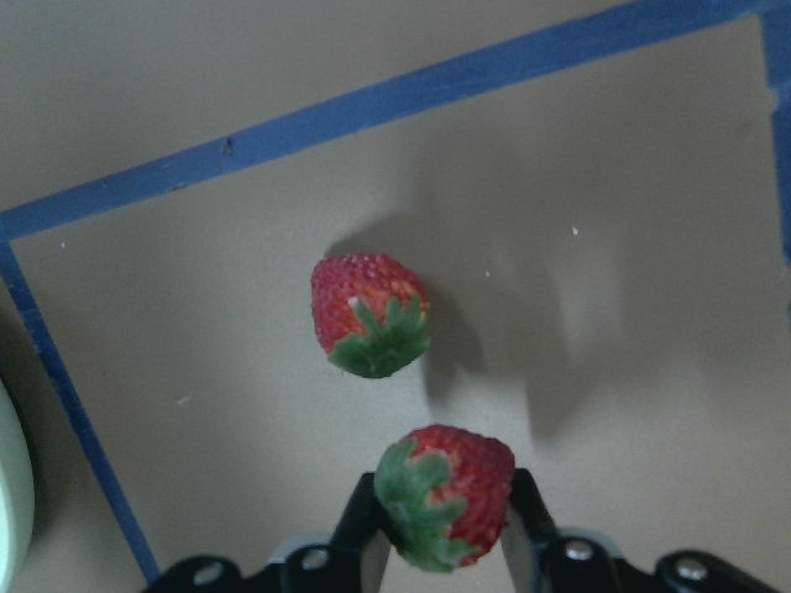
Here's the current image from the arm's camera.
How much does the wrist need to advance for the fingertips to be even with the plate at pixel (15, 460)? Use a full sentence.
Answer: In the gripper's forward direction, the gap from the tips to the plate at pixel (15, 460) measures 3.7 centimetres.
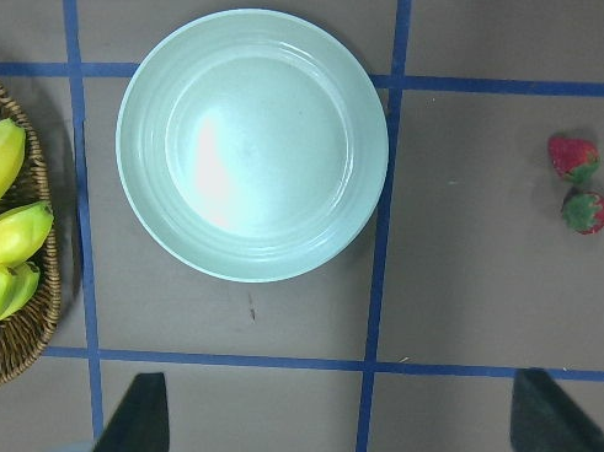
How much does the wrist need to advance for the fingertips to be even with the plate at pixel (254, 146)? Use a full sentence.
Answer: In the gripper's forward direction, the gap from the tips to the plate at pixel (254, 146) measures 29.1 centimetres.
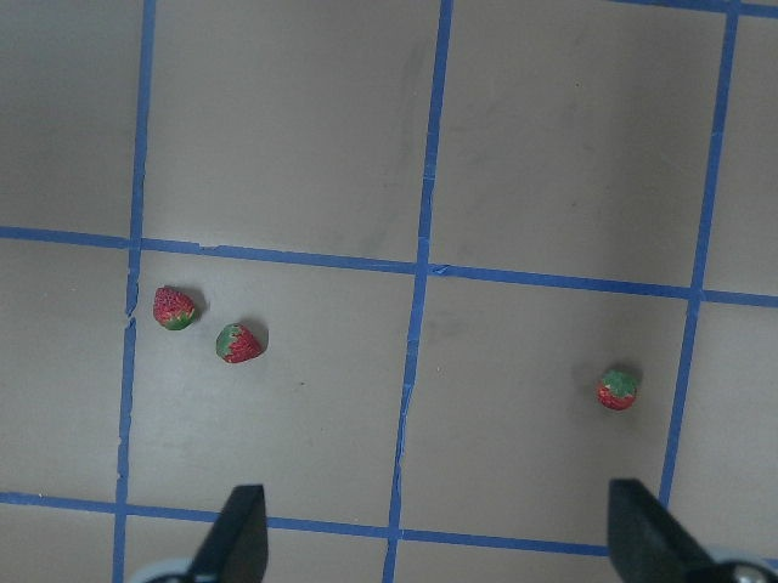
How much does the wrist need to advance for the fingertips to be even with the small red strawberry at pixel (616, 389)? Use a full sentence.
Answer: In the gripper's forward direction, the gap from the tips to the small red strawberry at pixel (616, 389) measures 31.1 centimetres.
